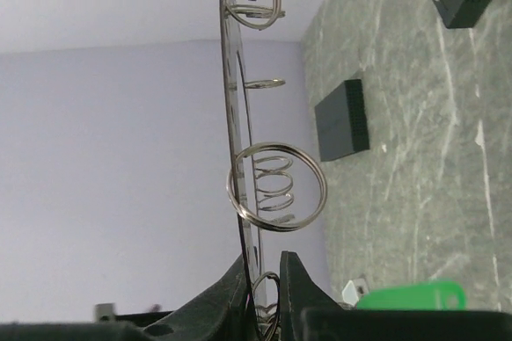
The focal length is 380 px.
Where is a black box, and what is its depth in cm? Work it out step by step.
Pixel: (340, 109)
Edge pixels: (336, 88), (345, 155)
Size in the image = sqrt((345 - 336)^2 + (155 - 88)^2) = 68 px
Real size ≈ 9.9 cm
Distance from the camera = focal length * real size / size in the image = 380 * 9.9 / 68 = 55.3 cm
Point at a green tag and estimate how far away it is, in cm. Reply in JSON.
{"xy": [439, 294], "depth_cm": 41.1}
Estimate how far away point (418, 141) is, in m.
0.41
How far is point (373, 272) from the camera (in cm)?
58.3
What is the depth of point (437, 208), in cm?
39.7
